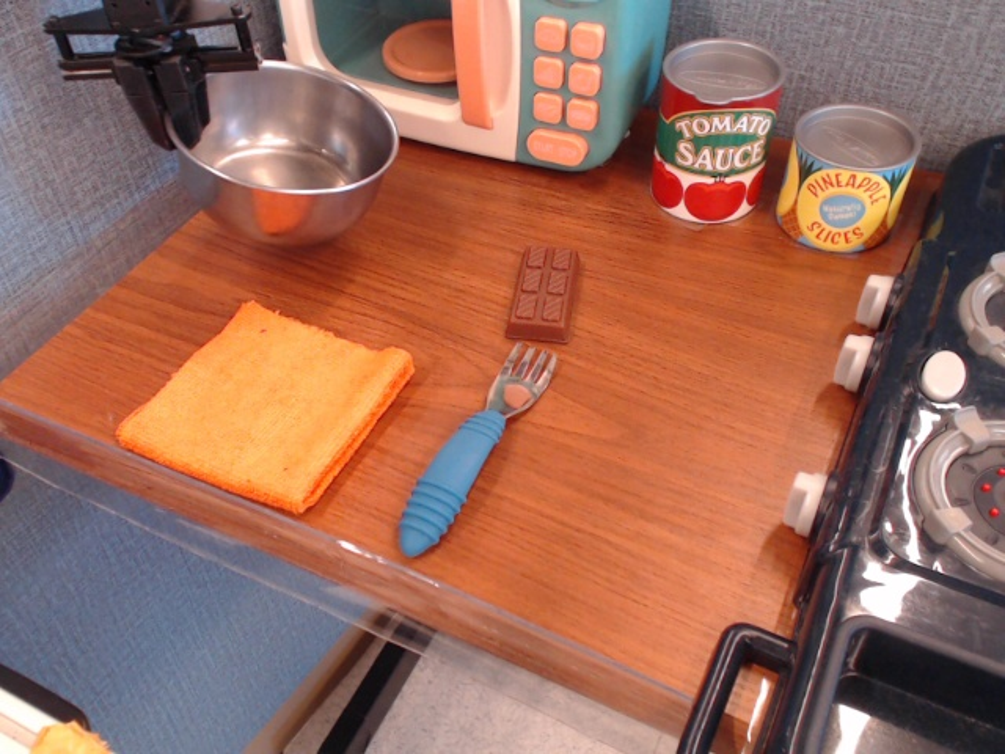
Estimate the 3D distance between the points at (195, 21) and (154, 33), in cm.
2.0
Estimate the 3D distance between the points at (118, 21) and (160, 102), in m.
0.047
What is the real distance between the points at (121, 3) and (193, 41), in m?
0.036
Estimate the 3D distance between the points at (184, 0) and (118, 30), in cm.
3.7
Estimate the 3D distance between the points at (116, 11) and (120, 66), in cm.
2.6
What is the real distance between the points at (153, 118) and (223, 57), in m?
0.050
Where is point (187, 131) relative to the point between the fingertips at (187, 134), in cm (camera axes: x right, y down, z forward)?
0.6, 0.3, -1.7
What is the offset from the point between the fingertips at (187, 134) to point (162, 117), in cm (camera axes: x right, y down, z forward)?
-0.8, -0.5, -1.6
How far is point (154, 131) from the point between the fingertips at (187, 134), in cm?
2.0
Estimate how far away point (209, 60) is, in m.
0.466
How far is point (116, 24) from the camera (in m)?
0.449
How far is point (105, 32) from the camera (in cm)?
45.3
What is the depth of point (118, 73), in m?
0.463
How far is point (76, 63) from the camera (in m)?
0.471
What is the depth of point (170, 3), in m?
0.451
